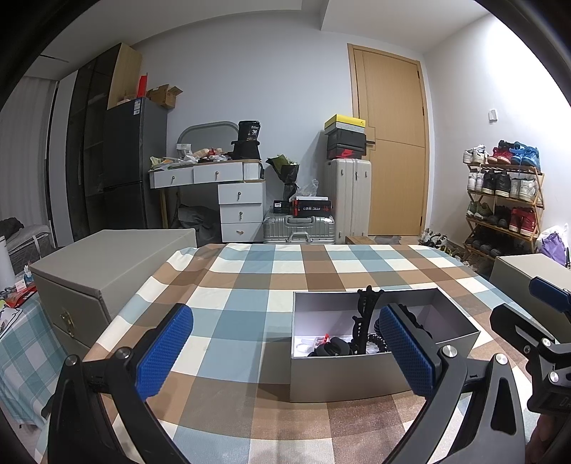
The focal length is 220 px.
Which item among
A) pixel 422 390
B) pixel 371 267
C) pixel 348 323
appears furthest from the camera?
pixel 371 267

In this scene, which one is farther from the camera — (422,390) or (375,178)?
(375,178)

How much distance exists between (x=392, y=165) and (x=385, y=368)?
2303 mm

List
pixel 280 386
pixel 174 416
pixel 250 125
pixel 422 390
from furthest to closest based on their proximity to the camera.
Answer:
1. pixel 250 125
2. pixel 280 386
3. pixel 174 416
4. pixel 422 390

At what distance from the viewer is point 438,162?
1.864 meters

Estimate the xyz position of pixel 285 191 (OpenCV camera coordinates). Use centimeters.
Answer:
(-0.6, -47.3, 192.5)

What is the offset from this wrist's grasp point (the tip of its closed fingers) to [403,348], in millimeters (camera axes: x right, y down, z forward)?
(50, 10, -54)

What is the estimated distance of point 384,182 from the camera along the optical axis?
2.051 metres

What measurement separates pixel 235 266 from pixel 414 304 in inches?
13.64

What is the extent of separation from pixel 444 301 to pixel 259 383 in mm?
226

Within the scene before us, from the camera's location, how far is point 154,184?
155.6cm

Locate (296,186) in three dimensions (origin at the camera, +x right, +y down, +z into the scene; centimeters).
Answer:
(8.8, -50.6, 188.5)

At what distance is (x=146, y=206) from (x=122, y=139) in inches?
26.79

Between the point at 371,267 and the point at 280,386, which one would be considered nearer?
the point at 280,386

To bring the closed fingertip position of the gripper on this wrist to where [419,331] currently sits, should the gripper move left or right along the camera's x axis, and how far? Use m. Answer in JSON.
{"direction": "right", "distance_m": 0.057}

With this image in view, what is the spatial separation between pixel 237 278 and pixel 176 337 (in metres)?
0.319

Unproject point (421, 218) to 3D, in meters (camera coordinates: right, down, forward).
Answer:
(1.546, -0.288, 2.163)

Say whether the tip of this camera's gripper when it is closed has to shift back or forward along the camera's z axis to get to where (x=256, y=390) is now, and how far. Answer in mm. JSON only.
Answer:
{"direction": "forward", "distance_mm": 44}

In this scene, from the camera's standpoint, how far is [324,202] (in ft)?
4.621

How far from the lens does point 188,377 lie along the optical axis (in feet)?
0.586

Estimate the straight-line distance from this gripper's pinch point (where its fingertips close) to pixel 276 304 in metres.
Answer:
0.199

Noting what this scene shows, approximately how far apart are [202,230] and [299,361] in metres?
1.827

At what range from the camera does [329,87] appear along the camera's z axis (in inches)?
68.40

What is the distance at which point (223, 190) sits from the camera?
5.202ft

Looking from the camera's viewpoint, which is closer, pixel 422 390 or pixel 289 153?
pixel 422 390

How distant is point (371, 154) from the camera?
6.435ft

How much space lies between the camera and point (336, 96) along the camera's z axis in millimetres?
1765
